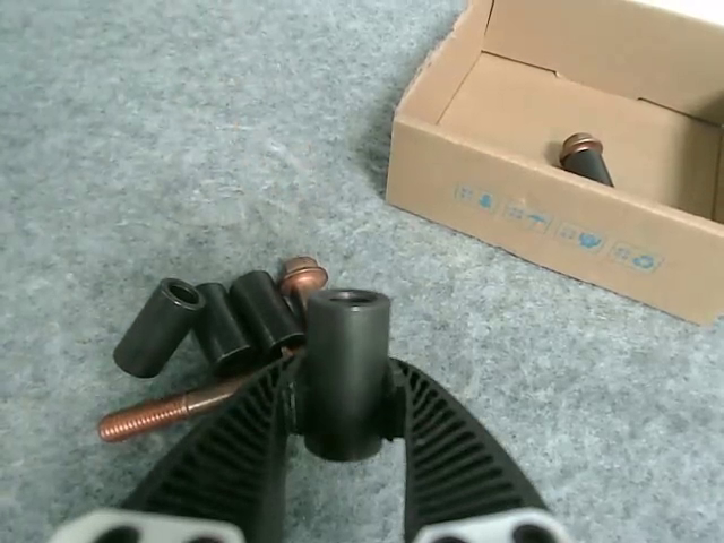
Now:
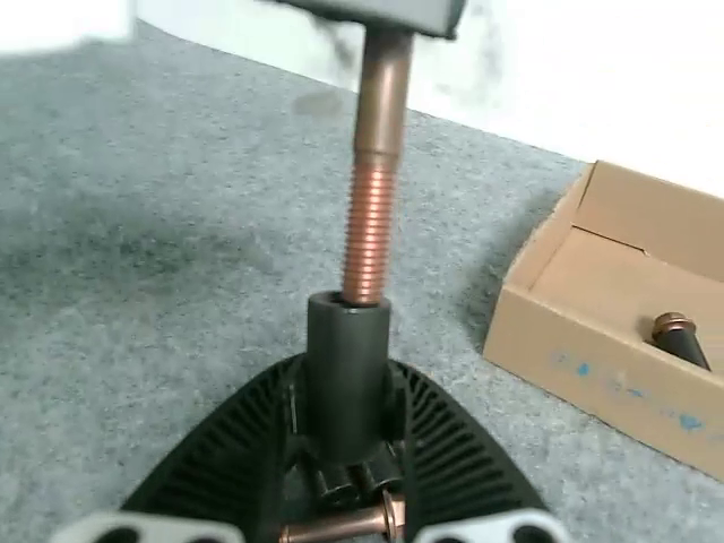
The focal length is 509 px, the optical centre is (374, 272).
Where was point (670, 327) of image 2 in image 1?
[577, 148]
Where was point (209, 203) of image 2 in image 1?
[59, 60]
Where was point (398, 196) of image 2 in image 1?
[287, 32]
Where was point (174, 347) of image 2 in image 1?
[37, 230]
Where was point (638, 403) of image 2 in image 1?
[540, 228]
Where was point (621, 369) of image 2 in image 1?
[522, 195]
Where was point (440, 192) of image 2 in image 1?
[335, 25]
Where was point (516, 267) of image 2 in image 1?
[410, 96]
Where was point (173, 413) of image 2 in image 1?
[46, 302]
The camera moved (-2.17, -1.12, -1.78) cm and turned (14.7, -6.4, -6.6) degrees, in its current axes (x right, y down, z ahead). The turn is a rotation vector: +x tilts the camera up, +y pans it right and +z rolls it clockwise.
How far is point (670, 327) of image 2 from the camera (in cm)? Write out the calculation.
In image 1: (577, 148)
Lens distortion: small
Without the rotation = (577, 148) rotated by (-14.7, 6.4, 6.6) degrees = (647, 306)
Shift in x = 647 − 670 = -23 px
Pixels from centre = 647 − 374 = 273 px
Depth = (focal length × move right − pixels from centre × move ahead) ÷ shift = (509 × (-2.17) − 273 × (-1.78)) ÷ (-23) = (-1104.53 − (-485.94)) ÷ (-23) = -618.59 ÷ (-23) = 26.9 cm
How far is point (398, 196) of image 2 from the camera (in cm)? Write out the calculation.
In image 1: (287, 32)
Lens distortion: small
Without the rotation = (287, 32) rotated by (-14.7, 6.4, 6.6) degrees = (368, 174)
Shift in x = 368 − 398 = -30 px
Pixels from centre = 368 − 374 = -6 px
Depth = (focal length × move right − pixels from centre × move ahead) ÷ shift = (509 × (-2.17) − (-6) × (-1.78)) ÷ (-30) = (-1104.53 − 10.68) ÷ (-30) = -1115.21 ÷ (-30) = 37.2 cm
